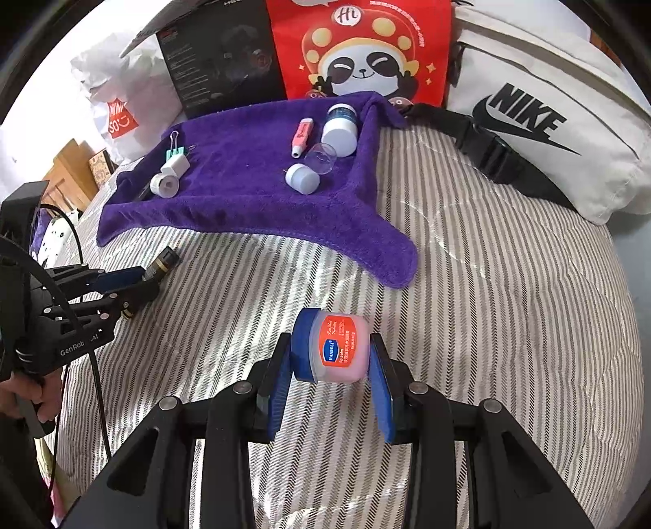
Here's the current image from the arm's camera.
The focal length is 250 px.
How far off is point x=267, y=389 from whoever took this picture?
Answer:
~76 millimetres
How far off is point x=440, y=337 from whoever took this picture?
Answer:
~141 millimetres
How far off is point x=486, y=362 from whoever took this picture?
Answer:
~129 millimetres
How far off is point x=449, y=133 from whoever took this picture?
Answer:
~258 millimetres
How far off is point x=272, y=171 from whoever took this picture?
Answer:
~239 millimetres
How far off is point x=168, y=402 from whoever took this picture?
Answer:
~63 millimetres
